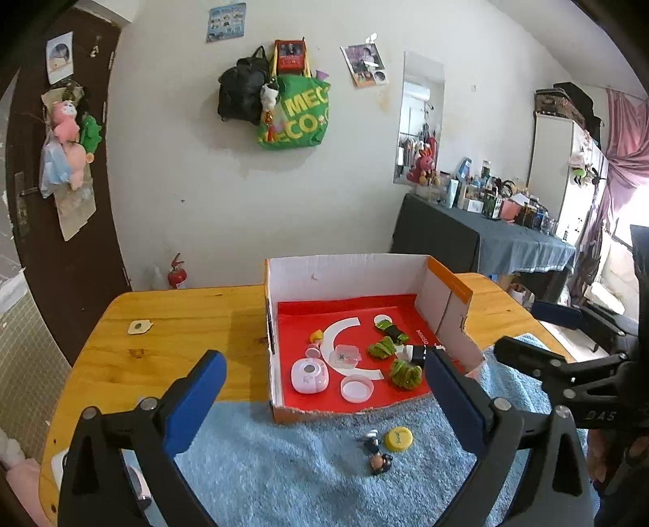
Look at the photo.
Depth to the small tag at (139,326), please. 367 millimetres.
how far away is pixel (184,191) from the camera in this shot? 1179 millimetres.
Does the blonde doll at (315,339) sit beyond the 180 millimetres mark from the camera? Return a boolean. True
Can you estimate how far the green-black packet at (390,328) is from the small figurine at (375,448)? 212 millimetres.
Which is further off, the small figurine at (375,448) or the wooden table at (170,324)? The wooden table.
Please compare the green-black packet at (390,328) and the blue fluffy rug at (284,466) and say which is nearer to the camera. The blue fluffy rug.
